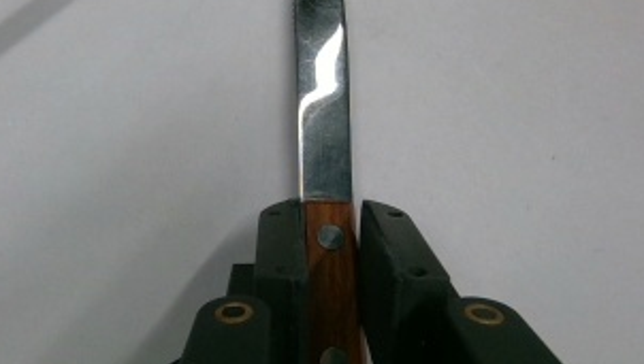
So is the spot at (116,326) further from the camera than 8 cm, would you say? Answer yes or no.

Yes.

The spot at (39,284) vs the spot at (476,105): is the first one nearer the camera? Answer yes or no.

Yes.

Distance from camera: which is greater, the spot at (288,64) or the spot at (15,339)? Answer in a sentence.

The spot at (288,64) lies farther out.

What's the camera's distance to the spot at (502,220)? Tell me briefly.

12 cm from the camera.

